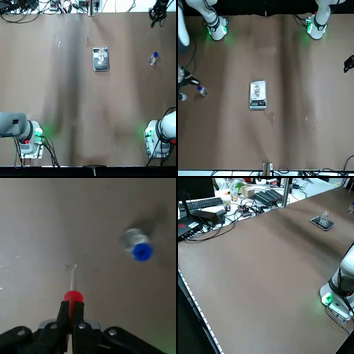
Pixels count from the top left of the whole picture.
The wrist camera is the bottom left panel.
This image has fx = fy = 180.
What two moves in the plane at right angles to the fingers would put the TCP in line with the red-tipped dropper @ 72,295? 0 centimeters left, then 1 centimeter up
